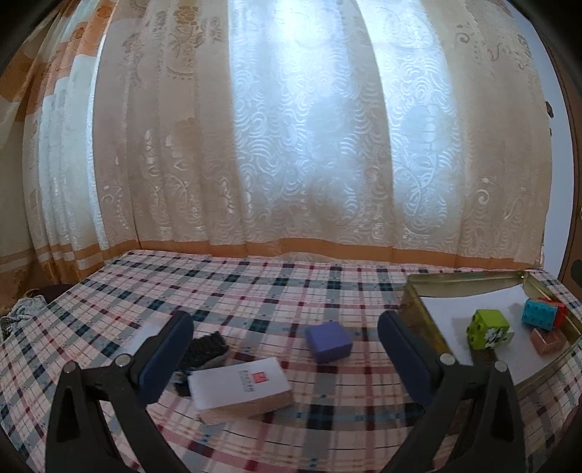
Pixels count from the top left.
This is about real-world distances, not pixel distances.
Input: Could you work out the distance between the point at (296, 357) and the point at (163, 156)? Use a full sentence.
Output: Between the point at (296, 357) and the point at (163, 156), the distance is 44.6 centimeters.
Input: The point at (148, 124) closer than the point at (296, 357)?
Output: No
Input: How far is the point at (168, 184) away from the point at (281, 335)? Use a full sentence.
Output: The real-world distance between the point at (168, 184) and the point at (281, 335) is approximately 38.2 centimeters.
Input: Distance of the point at (281, 335) from the lens? Use a full sentence.
Output: The range from the camera to the point at (281, 335) is 24.2 centimeters.
Input: Looking at this photo, what's the depth of the point at (453, 212)? Use a full sentence.
Output: The camera is separated from the point at (453, 212) by 31.9 centimeters.
